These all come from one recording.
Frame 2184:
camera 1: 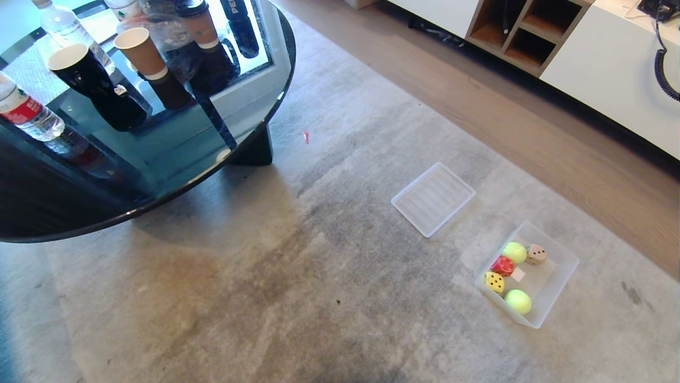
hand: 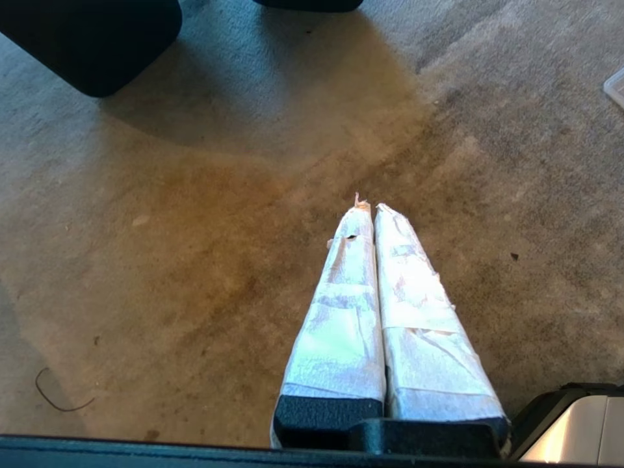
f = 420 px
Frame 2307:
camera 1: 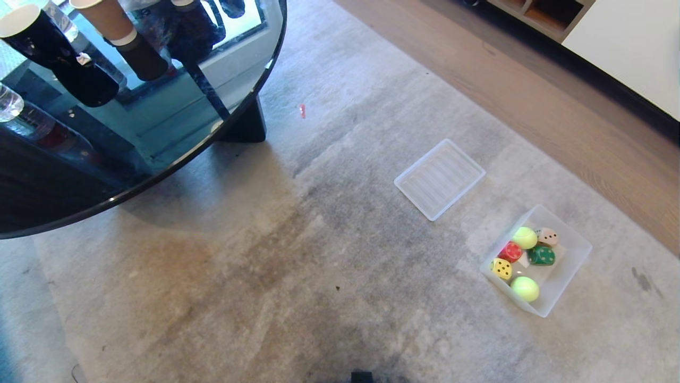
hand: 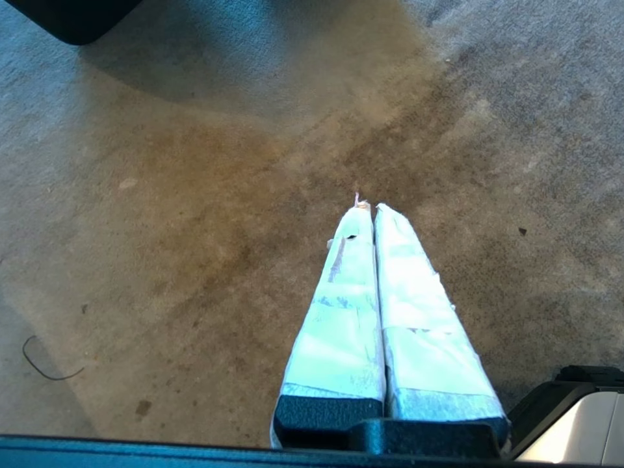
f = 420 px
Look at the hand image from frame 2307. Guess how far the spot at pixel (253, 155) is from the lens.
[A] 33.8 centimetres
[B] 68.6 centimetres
[B] 68.6 centimetres
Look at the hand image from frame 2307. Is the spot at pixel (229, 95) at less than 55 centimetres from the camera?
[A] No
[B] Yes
[A] No
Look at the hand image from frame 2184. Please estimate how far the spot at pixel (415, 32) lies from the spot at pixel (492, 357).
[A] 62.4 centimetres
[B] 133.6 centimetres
[A] 62.4 centimetres
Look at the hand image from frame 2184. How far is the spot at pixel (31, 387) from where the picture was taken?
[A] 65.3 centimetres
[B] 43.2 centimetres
[A] 65.3 centimetres
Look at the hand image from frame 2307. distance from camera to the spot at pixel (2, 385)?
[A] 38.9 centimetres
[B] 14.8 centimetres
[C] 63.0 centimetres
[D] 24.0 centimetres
[C] 63.0 centimetres
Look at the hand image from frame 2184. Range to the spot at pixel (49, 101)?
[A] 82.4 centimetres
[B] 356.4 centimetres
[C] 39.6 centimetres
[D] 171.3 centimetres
[A] 82.4 centimetres
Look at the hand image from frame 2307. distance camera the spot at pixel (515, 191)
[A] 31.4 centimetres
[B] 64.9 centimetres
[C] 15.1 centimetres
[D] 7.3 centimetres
[B] 64.9 centimetres
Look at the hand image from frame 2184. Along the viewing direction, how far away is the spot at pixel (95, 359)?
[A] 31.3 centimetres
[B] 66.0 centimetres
[B] 66.0 centimetres
